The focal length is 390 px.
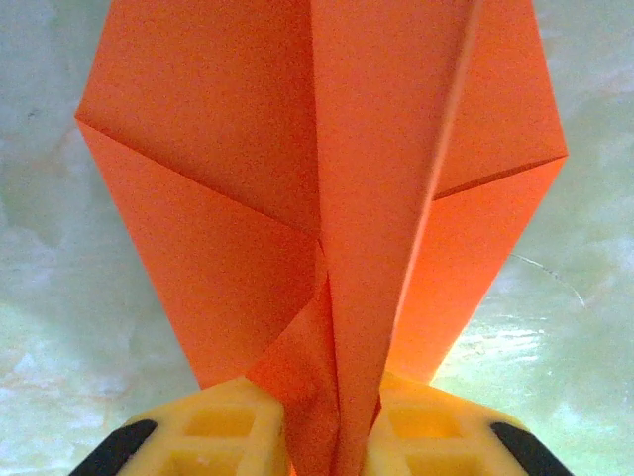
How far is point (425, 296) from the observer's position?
0.086 m

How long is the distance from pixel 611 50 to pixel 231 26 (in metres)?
0.078

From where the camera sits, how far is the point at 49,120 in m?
0.084

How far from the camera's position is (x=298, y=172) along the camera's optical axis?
0.255 feet

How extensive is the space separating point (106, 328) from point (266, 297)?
0.041 m

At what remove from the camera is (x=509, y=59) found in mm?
75

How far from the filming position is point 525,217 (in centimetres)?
8.4

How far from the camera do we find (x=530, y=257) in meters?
0.088

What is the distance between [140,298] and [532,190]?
0.299ft

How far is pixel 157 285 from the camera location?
8.8cm

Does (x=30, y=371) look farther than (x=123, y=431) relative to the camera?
Yes

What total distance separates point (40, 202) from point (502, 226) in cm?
10.3

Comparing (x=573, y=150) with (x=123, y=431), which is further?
(x=573, y=150)

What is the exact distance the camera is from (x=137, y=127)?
0.260 ft

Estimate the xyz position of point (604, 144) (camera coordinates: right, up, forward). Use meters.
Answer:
(0.062, 0.020, 0.083)

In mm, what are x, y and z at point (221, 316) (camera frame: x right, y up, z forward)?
(-22, -18, 88)
